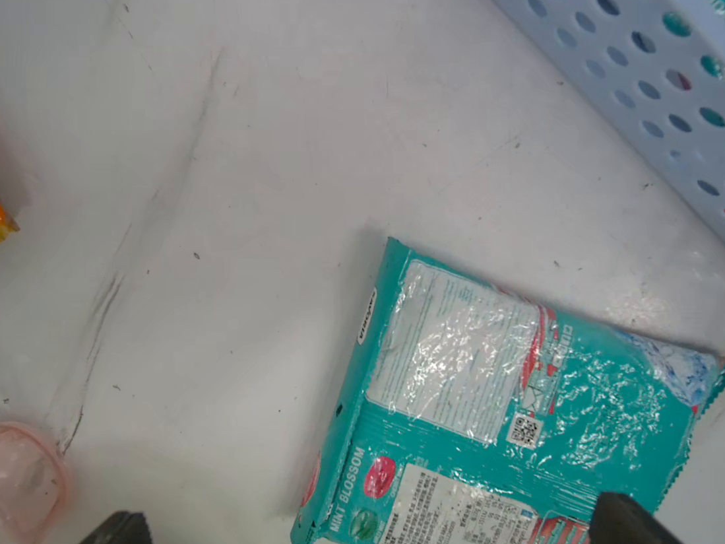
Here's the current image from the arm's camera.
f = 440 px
The point at (629, 61) is less than 30 centimeters from camera, true?
yes
depth of the point at (535, 296)
19.9 centimeters
Using depth, how far is the point at (401, 455) from the point at (252, 158)?
13.6 centimeters
